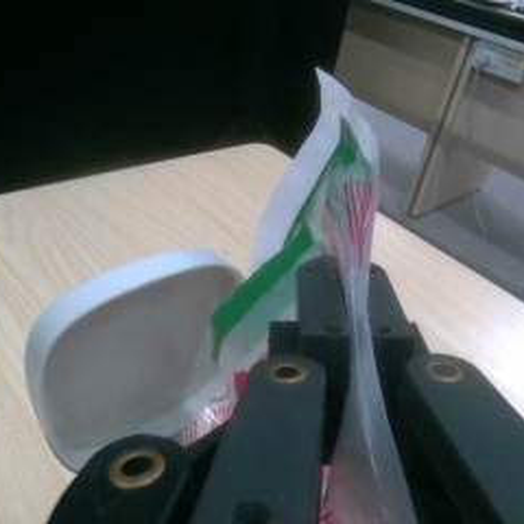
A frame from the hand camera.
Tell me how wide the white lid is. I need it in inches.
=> 2.5in
